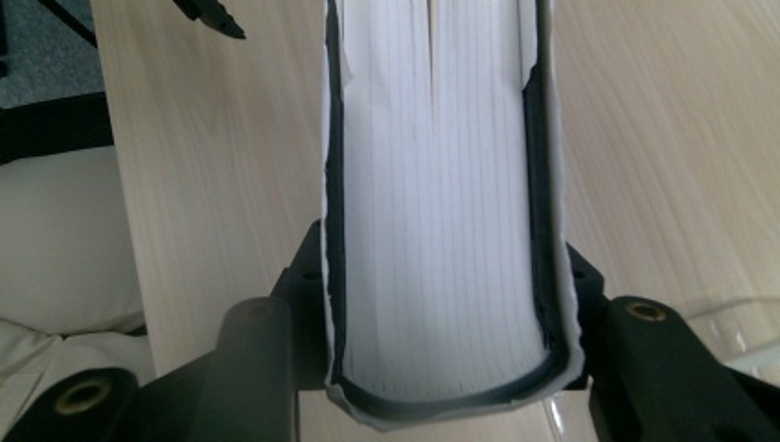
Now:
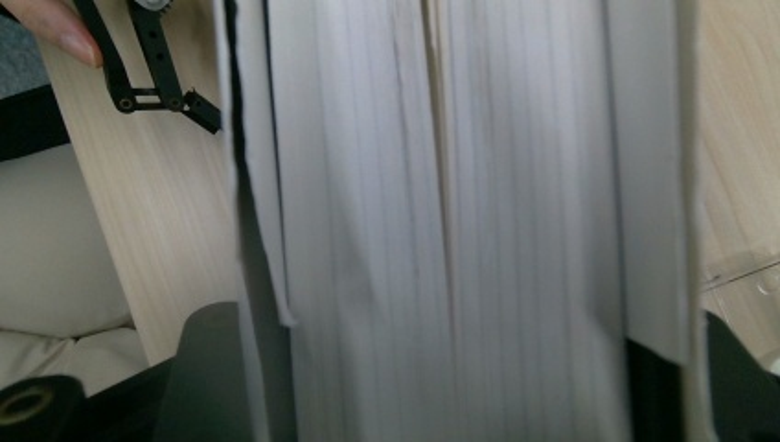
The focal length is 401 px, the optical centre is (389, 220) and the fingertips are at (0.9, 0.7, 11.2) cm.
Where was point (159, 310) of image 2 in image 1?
[172, 306]
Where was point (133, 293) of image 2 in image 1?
[148, 285]
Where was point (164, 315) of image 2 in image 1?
[177, 312]
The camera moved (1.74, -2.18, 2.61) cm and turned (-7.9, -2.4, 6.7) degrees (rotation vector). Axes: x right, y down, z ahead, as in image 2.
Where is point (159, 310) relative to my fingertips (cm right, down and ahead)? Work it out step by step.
In image 1: (172, 306)
Lens distortion: small
Without the rotation = (172, 306) rotated by (7.9, 2.4, -6.7) degrees = (206, 271)
Parallax in x = 206 - 159 = 47 px
Pixels from centre = 206 - 389 = -183 px
Depth = (focal length × move right - pixels from centre × move ahead) / parallax = (401 × 1.74 - (-183) × 2.61) / 47 = (697.74 - (-477.63)) / 47 = 1175.37 / 47 = 25.0 cm
Right of the camera = (x - centre x) × depth / focal length = (159 - 389) × 25.0 / 401 = -14.3 cm
Down from the camera = (y - centre y) × depth / focal length = (310 - 220) × 25.0 / 401 = 5.6 cm
Offset = (right, down, depth) - fingertips = (-14.3, 5.6, 25.0) - (0.9, 0.7, 11.2) = (-15.2, 4.9, 13.8) cm
If I closed now, would that point be between the fingertips? no
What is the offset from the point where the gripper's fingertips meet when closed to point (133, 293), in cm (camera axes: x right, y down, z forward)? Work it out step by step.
In image 1: (148, 285)
Lens distortion: small
Without the rotation = (148, 285) rotated by (7.9, 2.4, -6.7) degrees = (180, 254)
Parallax in x = 180 - 133 = 47 px
Pixels from centre = 180 - 389 = -209 px
Depth = (focal length × move right - pixels from centre × move ahead) / parallax = (401 × 1.74 - (-209) × 2.61) / 47 = (697.74 - (-545.49)) / 47 = 1243.23 / 47 = 26.5 cm
Right of the camera ≈ -17.1 cm
Down from the camera ≈ 4.9 cm
Offset = (right, down, depth) - fingertips = (-17.1, 4.9, 26.5) - (0.9, 0.7, 11.2) = (-18.0, 4.2, 15.3) cm
If I closed now, would that point be between the fingertips? no
